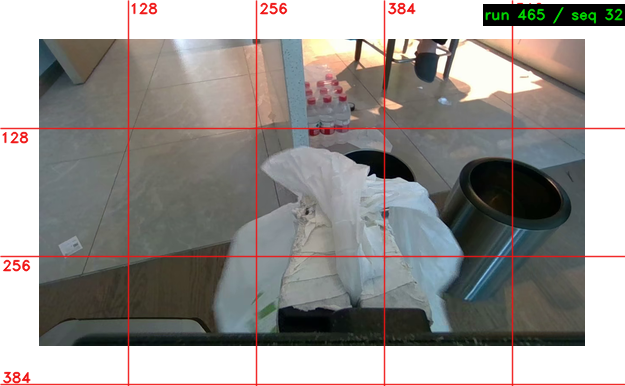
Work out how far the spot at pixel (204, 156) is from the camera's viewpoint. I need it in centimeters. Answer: 120 centimeters
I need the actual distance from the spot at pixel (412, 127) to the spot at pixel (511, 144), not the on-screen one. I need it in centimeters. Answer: 44 centimeters
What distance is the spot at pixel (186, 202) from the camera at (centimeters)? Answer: 102 centimeters
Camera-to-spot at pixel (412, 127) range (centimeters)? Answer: 132 centimeters
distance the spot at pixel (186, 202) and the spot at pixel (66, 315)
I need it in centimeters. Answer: 45 centimeters
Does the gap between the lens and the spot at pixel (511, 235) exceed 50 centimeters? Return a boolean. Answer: true
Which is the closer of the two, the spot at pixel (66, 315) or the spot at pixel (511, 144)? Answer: the spot at pixel (66, 315)
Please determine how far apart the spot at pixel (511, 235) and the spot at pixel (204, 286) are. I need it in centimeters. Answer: 80 centimeters
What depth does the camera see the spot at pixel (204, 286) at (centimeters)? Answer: 80 centimeters
